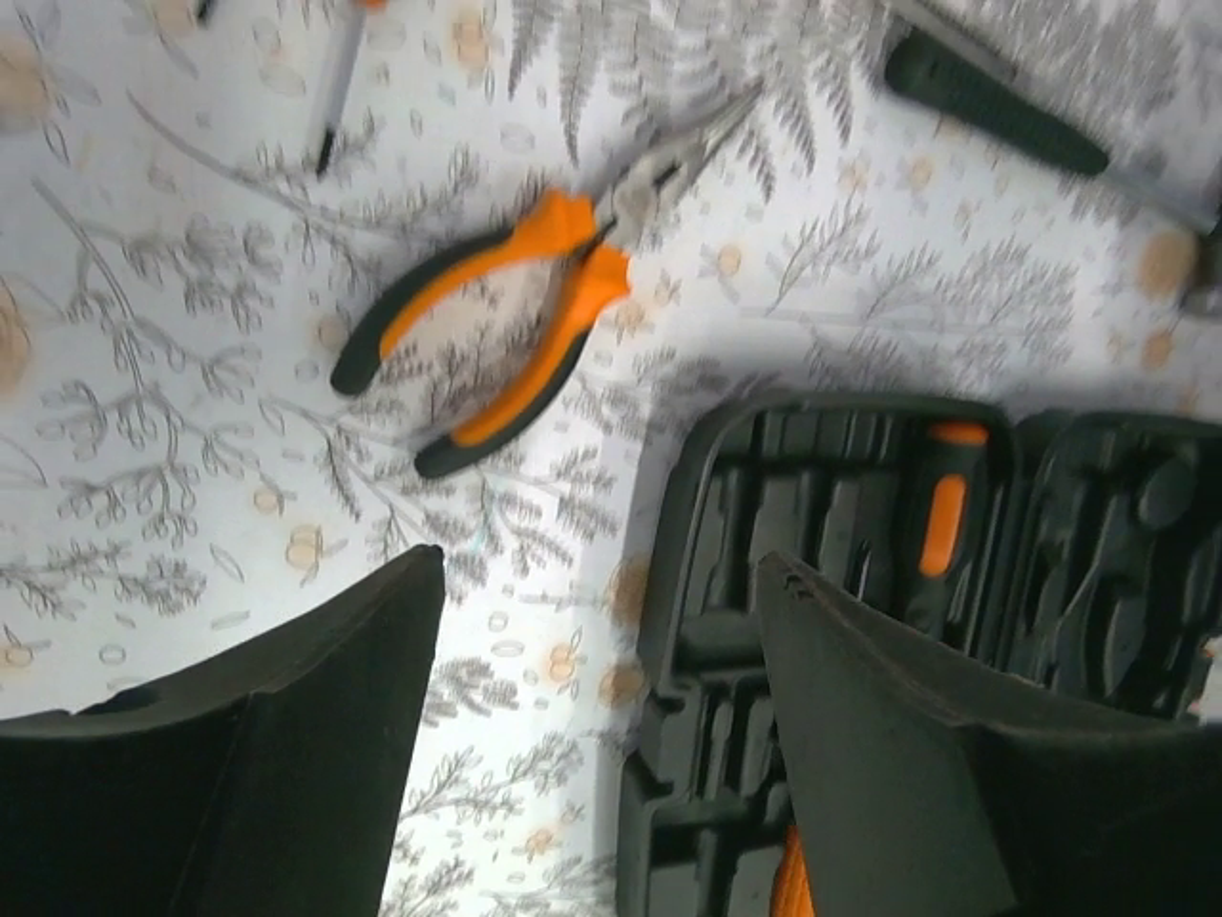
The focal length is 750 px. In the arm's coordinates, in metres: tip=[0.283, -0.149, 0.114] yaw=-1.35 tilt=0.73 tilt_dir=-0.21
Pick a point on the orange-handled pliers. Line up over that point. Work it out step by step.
Orange-handled pliers: at (600, 230)
Spot straight below the gripper: (488, 457)
Error right in the picture ≈ 0.033 m
Error up in the picture ≈ 0.071 m
Picture right, in the arm's axes = (cos(yaw), sin(yaw)) = (cos(-1.35), sin(-1.35)) = (0.219, -0.976)
Picture up, in the arm's axes = (-sin(yaw), cos(yaw)) = (0.976, 0.219)
Move = error right * picture right + error up * picture up = 0.033 * (0.219, -0.976) + 0.071 * (0.976, 0.219) = (0.077, -0.017) m
Goal = tip + move = (0.283, -0.149) + (0.077, -0.017) = (0.360, -0.166) m
Distance to move = sqrt(0.077^2 + (-0.017)^2) = 0.079 m
Lined up before moving (within 0.02 m)? 0.079 >= 0.02, so no
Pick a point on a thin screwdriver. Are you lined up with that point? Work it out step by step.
Thin screwdriver: at (340, 85)
Spot straight below the gripper: (488, 457)
Error right in the picture ≈ -0.039 m
Error up in the picture ≈ 0.110 m
Picture right, in the arm's axes = (cos(yaw), sin(yaw)) = (cos(-1.35), sin(-1.35)) = (0.219, -0.976)
Picture up, in the arm's axes = (-sin(yaw), cos(yaw)) = (0.976, 0.219)
Move = error right * picture right + error up * picture up = -0.039 * (0.219, -0.976) + 0.110 * (0.976, 0.219) = (0.099, 0.062) m
Goal = tip + move = (0.283, -0.149) + (0.099, 0.062) = (0.382, -0.087) m
Distance to move = sqrt(0.099^2 + 0.062^2) = 0.117 m
Lined up (within 0.02 m)? 0.117 >= 0.02, so no
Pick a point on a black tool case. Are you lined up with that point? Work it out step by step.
Black tool case: at (1075, 577)
Spot straight below the gripper: (488, 457)
Error right in the picture ≈ 0.266 m
Error up in the picture ≈ -0.072 m
Picture right, in the arm's axes = (cos(yaw), sin(yaw)) = (cos(-1.35), sin(-1.35)) = (0.219, -0.976)
Picture up, in the arm's axes = (-sin(yaw), cos(yaw)) = (0.976, 0.219)
Move = error right * picture right + error up * picture up = 0.266 * (0.219, -0.976) + (-0.072) * (0.976, 0.219) = (-0.012, -0.275) m
Goal = tip + move = (0.283, -0.149) + (-0.012, -0.275) = (0.271, -0.424) m
Distance to move = sqrt((-0.012)^2 + (-0.275)^2) = 0.275 m
Lined up (within 0.02 m)? 0.275 >= 0.02, so no
